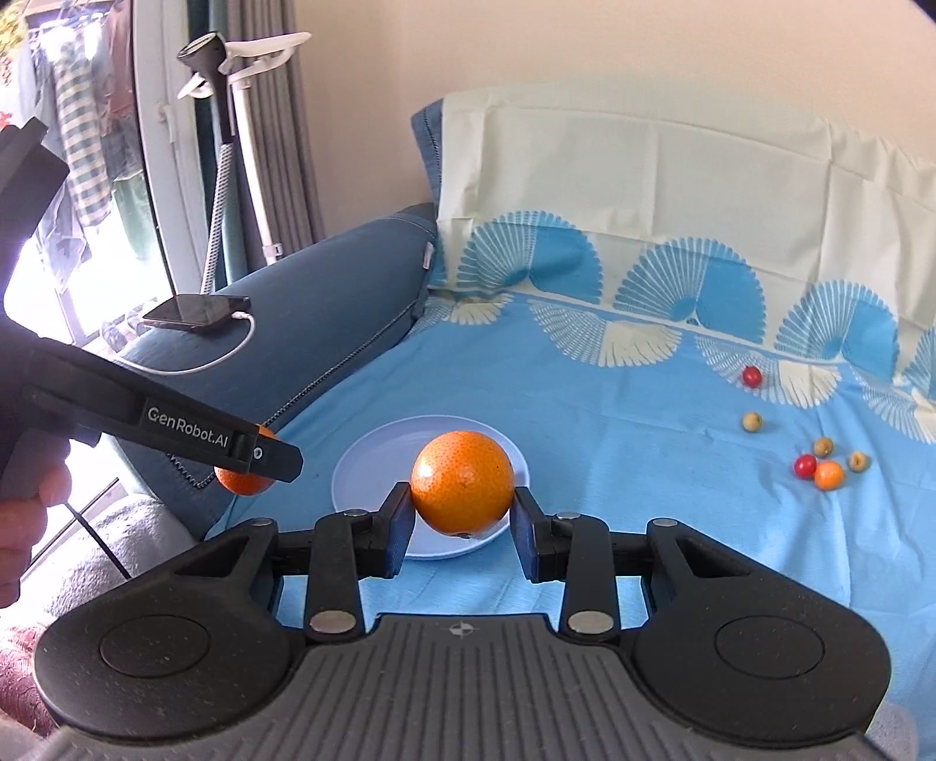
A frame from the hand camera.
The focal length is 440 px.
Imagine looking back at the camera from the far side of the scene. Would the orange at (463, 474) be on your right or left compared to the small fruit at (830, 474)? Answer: right
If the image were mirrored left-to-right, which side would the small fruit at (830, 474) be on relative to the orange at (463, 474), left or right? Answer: left
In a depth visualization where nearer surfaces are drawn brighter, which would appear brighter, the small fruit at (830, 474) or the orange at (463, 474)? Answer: the orange
